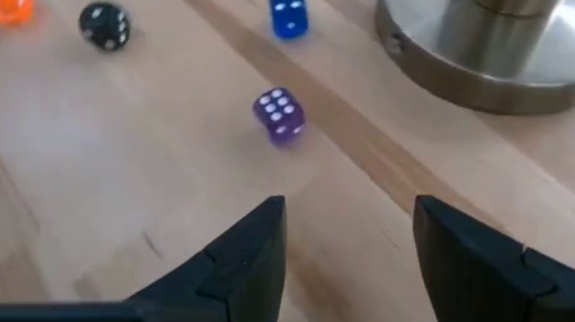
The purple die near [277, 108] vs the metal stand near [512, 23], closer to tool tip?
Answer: the purple die
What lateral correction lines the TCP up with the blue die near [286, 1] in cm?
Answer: left by 2.3 centimeters
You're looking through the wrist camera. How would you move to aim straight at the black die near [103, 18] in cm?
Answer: left by 9.4 centimeters, up by 4.3 centimeters
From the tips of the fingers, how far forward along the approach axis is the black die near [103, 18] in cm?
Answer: 7.2 centimeters
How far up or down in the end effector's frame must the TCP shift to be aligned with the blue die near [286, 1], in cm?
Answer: up by 4.9 centimeters
